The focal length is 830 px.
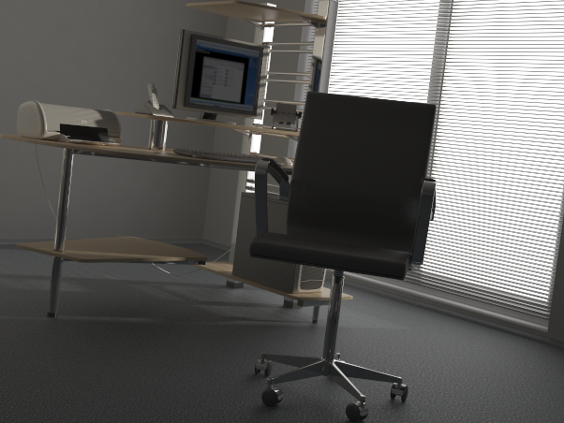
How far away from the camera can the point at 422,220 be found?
104 inches

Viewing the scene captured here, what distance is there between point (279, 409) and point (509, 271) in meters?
2.23

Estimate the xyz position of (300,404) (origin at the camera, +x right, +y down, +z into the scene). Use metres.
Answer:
(0.06, 0.63, 2.75)

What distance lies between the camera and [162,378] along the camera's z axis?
2845 millimetres

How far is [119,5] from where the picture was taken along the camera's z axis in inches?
213

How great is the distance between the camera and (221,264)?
4.48m

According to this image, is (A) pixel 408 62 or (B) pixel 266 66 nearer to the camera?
(B) pixel 266 66

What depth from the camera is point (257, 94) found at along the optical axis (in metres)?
4.17

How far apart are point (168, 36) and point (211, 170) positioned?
1.04m

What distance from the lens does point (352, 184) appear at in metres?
3.00

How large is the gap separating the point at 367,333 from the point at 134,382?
142cm

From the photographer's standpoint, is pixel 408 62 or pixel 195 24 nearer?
pixel 408 62

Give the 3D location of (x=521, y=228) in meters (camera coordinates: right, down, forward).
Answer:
(1.24, 0.09, 4.34)

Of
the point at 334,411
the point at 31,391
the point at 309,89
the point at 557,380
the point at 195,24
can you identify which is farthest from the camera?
the point at 195,24

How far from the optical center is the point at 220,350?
10.8ft

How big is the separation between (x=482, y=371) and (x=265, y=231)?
124cm

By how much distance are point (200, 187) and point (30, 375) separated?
3.46 meters

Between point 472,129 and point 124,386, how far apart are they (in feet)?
9.01

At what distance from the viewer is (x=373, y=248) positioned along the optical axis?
2638 mm

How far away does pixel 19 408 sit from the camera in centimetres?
241

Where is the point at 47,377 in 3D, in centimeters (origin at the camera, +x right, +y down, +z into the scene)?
(-76, 54, 271)

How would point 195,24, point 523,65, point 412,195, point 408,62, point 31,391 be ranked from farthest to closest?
point 195,24 > point 408,62 > point 523,65 > point 412,195 > point 31,391

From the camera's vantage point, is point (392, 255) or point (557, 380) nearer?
point (392, 255)
